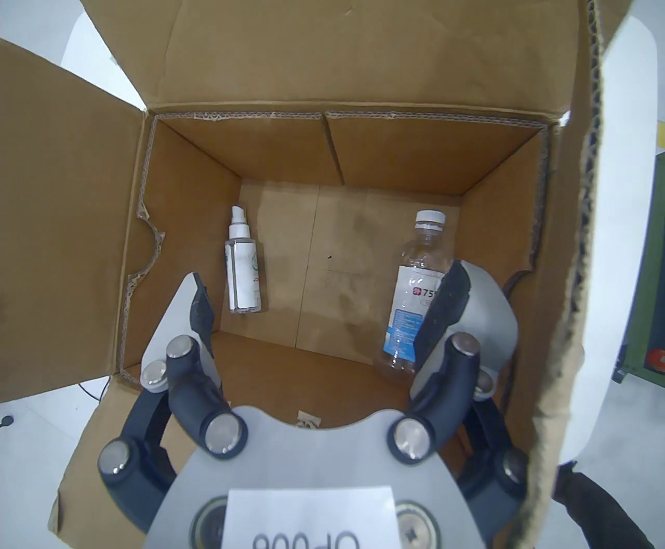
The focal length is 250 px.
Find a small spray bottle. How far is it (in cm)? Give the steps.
Position in the image: (243, 270)
Endpoints: (238, 204), (245, 313)
Apparent size = √((245 − 238)² + (313 − 204)²) = 109 px
Physical size ≈ 13.9 cm
Depth = focal length × physical size ÷ apparent size = 250 × 13.9 ÷ 109 = 31.9 cm
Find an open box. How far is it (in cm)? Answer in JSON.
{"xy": [394, 61], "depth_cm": 13.5}
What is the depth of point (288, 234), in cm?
33.8
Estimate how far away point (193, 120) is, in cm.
21.0
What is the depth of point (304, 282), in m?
0.333
